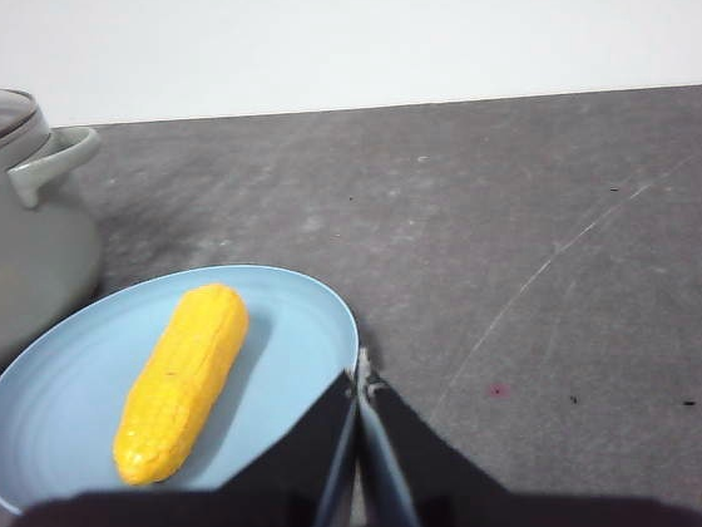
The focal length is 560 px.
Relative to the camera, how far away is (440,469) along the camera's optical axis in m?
0.084

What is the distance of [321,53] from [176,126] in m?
0.234

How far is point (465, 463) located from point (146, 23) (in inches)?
32.45

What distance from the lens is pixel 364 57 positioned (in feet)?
2.428

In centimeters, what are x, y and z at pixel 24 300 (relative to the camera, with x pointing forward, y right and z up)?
(33.5, -19.1, -2.2)

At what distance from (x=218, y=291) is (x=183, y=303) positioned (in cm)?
2.1

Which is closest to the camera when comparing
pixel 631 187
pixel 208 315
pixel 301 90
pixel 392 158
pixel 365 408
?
pixel 365 408

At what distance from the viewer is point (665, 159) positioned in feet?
1.653

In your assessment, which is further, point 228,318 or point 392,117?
point 392,117

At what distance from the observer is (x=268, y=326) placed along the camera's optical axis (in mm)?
361

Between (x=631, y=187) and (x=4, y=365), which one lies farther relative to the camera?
(x=631, y=187)

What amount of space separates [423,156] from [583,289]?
279mm

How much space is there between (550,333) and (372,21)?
52.6 centimetres

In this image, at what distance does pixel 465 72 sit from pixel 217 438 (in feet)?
1.934

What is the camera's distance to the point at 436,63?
0.725 metres

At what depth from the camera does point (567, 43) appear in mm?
680

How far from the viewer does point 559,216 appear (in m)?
0.442

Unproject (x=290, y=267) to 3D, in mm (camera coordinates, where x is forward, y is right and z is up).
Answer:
(430, -46, -3)

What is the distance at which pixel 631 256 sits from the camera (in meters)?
0.382

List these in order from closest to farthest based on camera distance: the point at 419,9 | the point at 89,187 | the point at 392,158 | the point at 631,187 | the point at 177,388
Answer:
the point at 177,388
the point at 631,187
the point at 392,158
the point at 89,187
the point at 419,9

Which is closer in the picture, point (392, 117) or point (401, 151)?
point (401, 151)

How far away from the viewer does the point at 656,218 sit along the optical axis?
1.374ft

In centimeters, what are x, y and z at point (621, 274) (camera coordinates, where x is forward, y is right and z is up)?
(36.6, 17.6, -0.7)
